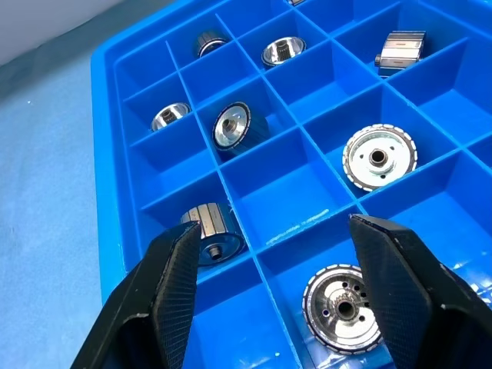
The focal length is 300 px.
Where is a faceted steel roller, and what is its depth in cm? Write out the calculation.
Position in the image: (223, 240)
Edges: (201, 205), (225, 260)
Apparent size = √((225 - 201)² + (260 - 205)²) = 60 px
True size ≈ 3.4 cm
Depth = focal length × true size / apparent size = 300 × 3.4 / 60 = 17.0 cm
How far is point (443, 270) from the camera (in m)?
0.069
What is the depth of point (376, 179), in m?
0.156
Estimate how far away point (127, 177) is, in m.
0.181
